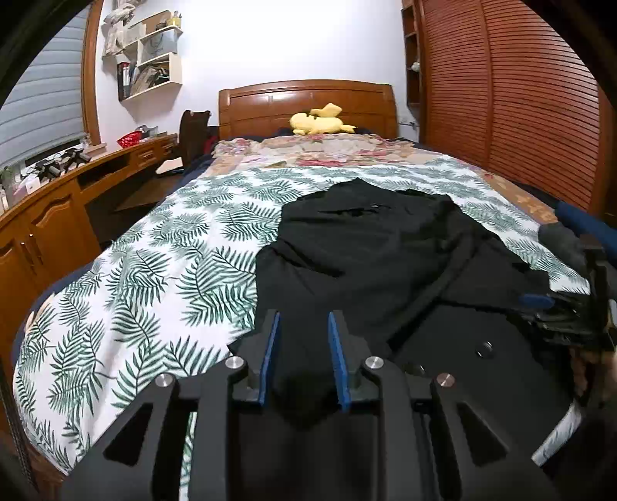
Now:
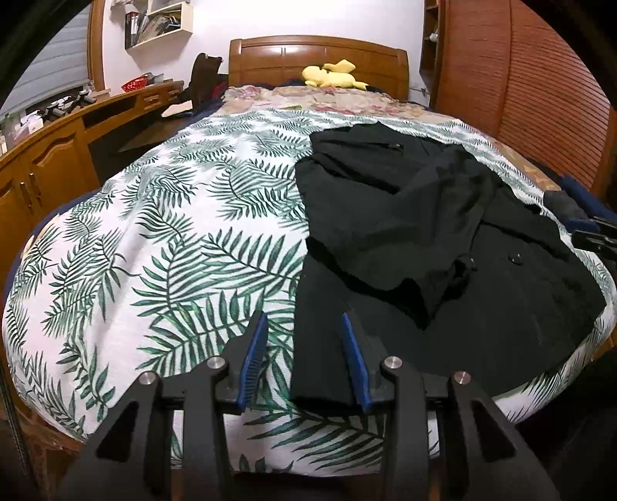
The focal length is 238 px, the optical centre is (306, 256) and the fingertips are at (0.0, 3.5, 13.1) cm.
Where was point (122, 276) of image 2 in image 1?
[103, 379]
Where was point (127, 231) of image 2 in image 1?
[107, 331]
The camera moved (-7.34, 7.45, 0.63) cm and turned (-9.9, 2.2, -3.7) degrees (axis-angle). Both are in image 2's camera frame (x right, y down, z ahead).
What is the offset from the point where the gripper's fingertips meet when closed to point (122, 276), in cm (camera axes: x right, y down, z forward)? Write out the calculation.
In image 1: (103, 379)
Lens distortion: too large to triangulate
Depth ~ 16.6 cm
Right of the camera ~ -16.6 cm
Down from the camera ~ 1.8 cm
Offset = (right, down, depth) - fingertips = (-16.6, 1.8, 16.6) - (0.0, 3.5, 13.1) = (-16.6, -1.7, 3.5) cm
Would the fingertips close on that exact spot? no
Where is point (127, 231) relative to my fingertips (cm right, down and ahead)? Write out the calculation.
In image 1: (107, 331)
Lens distortion: too large to triangulate
Depth ~ 19.8 cm
Right of the camera ~ -18.9 cm
Down from the camera ~ -2.6 cm
Offset = (right, down, depth) - fingertips = (-18.9, -2.6, 19.8) - (0.0, 3.5, 13.1) = (-18.9, -6.1, 6.7) cm
Would the fingertips close on that exact spot? no
